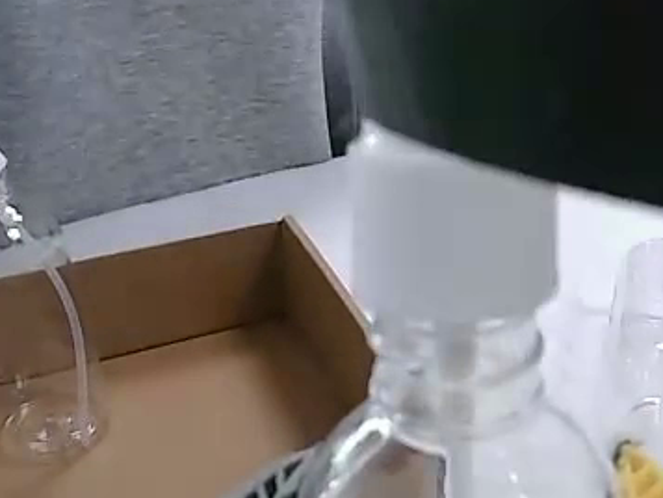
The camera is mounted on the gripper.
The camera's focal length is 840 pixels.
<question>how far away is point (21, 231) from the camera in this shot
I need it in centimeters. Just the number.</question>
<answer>35.6</answer>
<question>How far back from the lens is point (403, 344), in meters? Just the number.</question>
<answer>0.095</answer>
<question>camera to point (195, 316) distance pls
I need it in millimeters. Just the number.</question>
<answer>459</answer>
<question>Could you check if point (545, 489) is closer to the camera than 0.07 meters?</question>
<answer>No</answer>
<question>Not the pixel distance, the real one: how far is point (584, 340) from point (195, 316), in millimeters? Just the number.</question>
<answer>205</answer>
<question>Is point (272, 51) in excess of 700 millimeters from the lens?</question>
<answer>No</answer>
